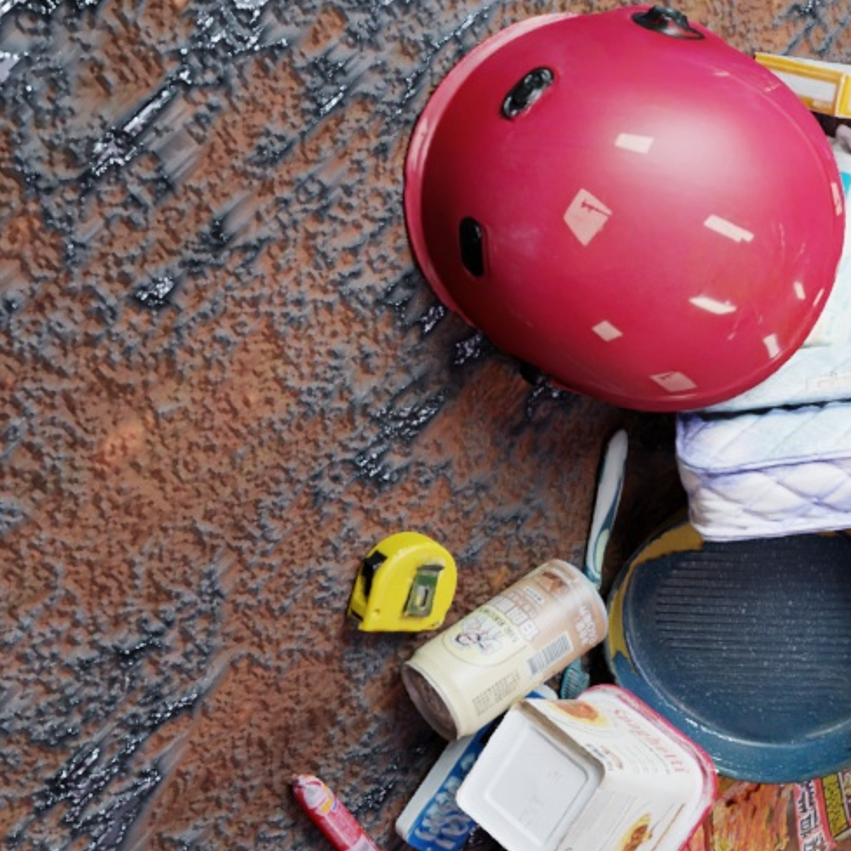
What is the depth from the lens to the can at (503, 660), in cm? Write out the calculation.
Edges: (417, 709), (596, 586)
True span across the line of sight ≈ 12.7 cm
Span in the image = √((596 - 417)² + (709 - 586)²) = 217 px
Focal length ≈ 1600 px
Depth = focal length · true span / span in the image = 1600 · 12.7 / 217 = 93.6 cm
